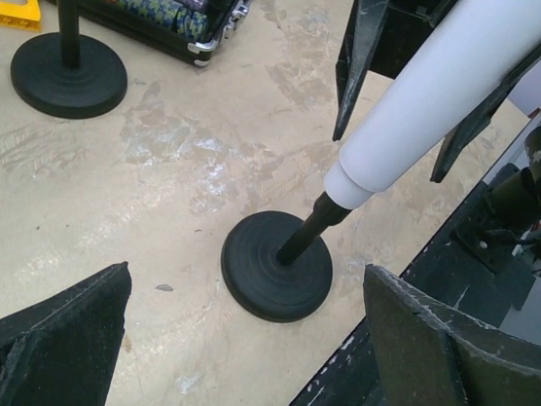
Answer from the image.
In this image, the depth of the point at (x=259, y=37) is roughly 57.4 cm.
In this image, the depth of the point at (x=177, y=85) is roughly 47.8 cm.
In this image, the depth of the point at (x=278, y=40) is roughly 58.5 cm.
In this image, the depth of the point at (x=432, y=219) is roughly 51.0 cm.
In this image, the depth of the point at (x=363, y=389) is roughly 36.8 cm.
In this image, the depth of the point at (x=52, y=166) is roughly 37.8 cm.
